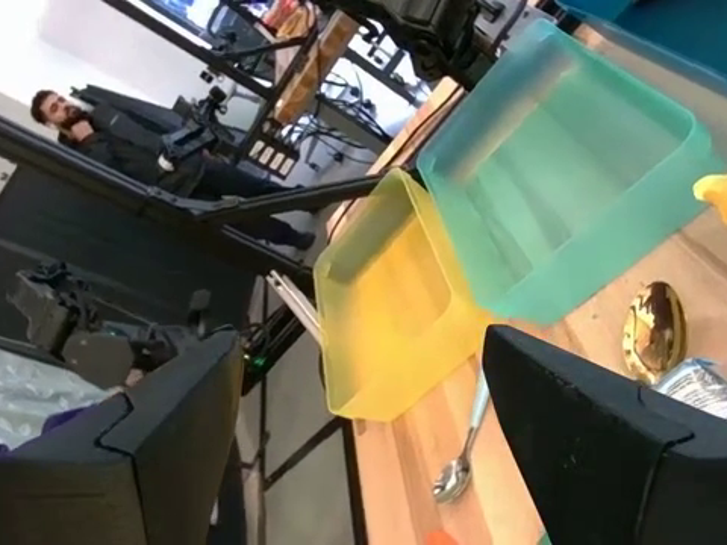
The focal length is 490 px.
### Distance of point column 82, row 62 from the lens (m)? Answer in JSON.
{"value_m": 3.36}

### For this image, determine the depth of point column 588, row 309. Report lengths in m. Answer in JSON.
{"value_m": 0.39}

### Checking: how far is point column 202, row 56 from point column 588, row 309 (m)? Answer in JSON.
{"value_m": 1.66}

